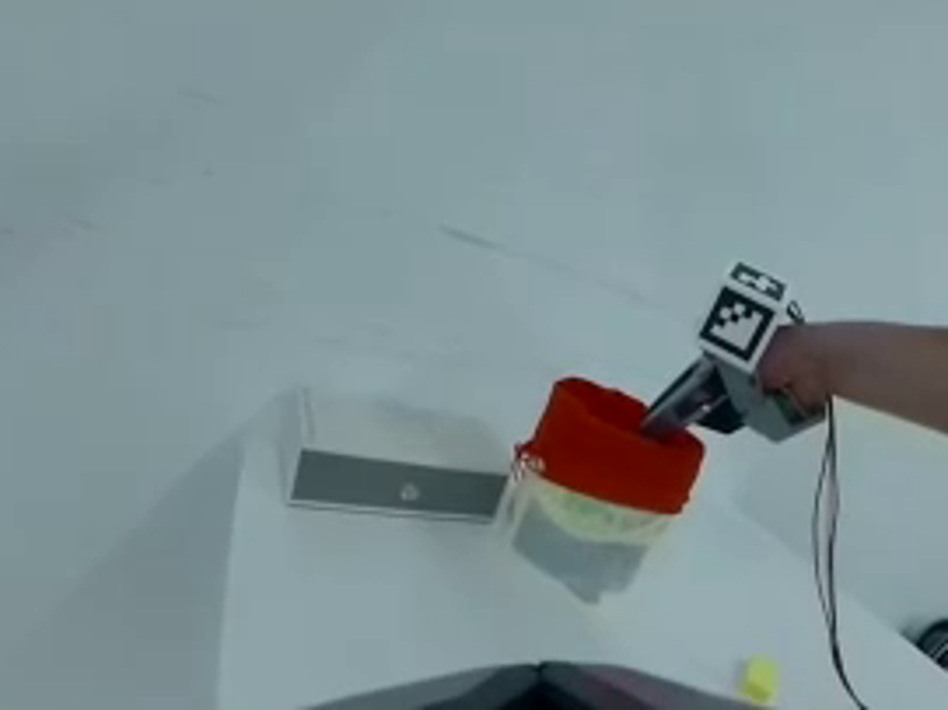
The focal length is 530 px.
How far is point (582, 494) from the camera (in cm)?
49.5
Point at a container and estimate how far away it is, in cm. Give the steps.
Location: (592, 494)
Edge pixels: (525, 444), (663, 533)
Span in the image = √((663 − 525)² + (533 − 444)²) = 164 px
Physical span ≈ 16.5 cm
Distance from the camera = focal length × physical span ÷ span in the image = 530 × 16.5 ÷ 164 = 53.3 cm
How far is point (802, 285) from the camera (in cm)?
87.2
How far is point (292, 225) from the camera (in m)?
0.523
